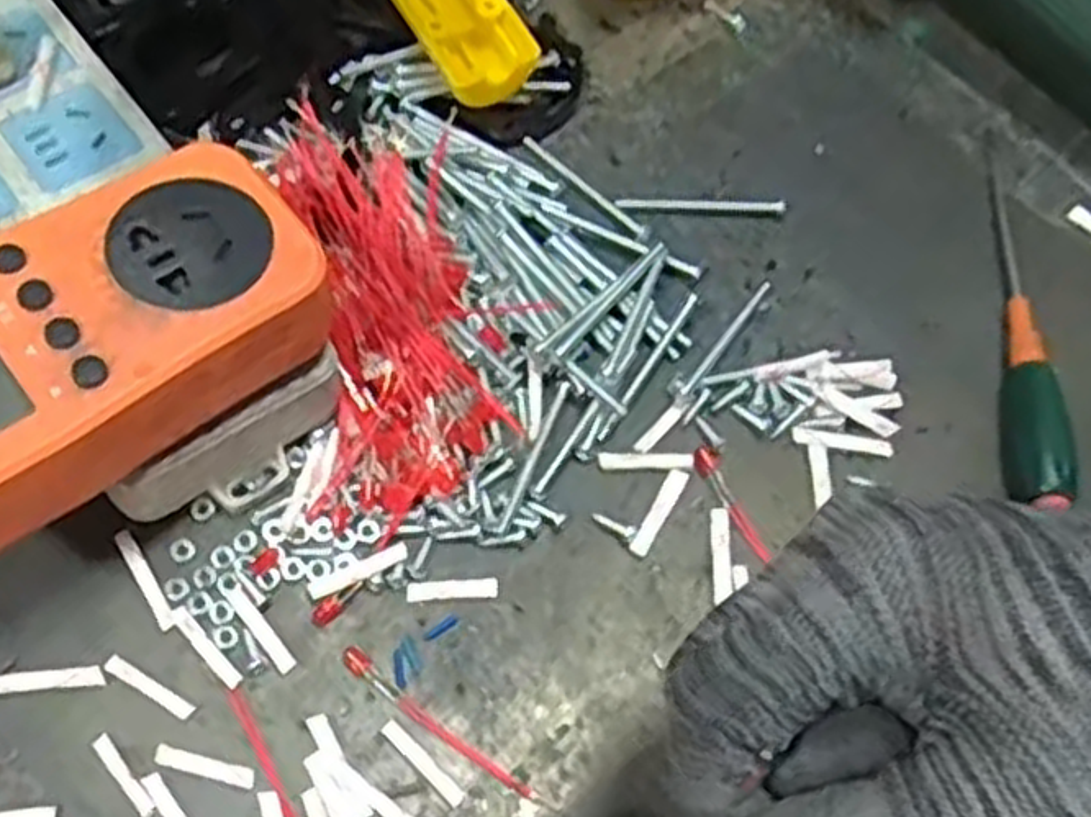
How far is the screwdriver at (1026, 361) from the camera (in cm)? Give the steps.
Edges: (996, 159), (1010, 500)
Physical size across the line of sight: about 11.1 cm
Size in pixels = sqrt((1010 - 996)^2 + (500 - 159)^2) = 341 px
Focal length: about 1090 px
Depth = focal length * physical size / size in pixels = 1090 * 11.1 / 341 = 35.5 cm
